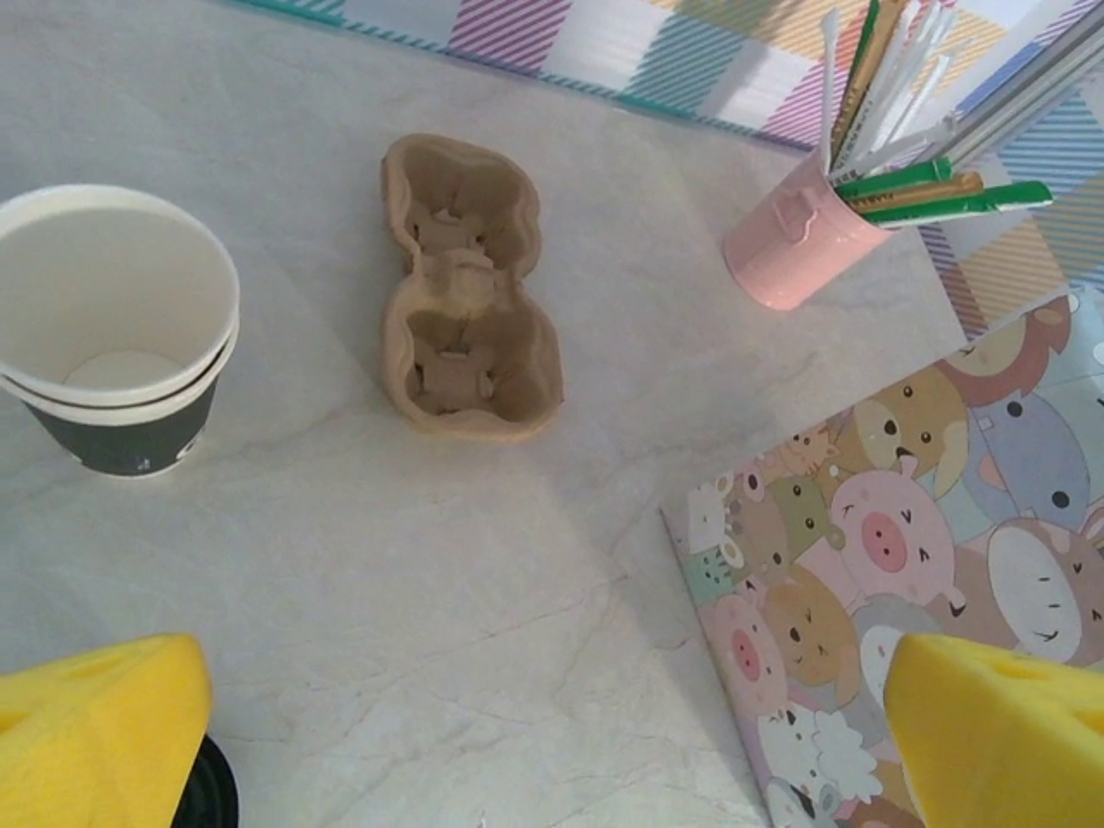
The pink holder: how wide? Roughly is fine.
About 0.11 m
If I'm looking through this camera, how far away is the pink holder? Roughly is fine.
About 0.52 m
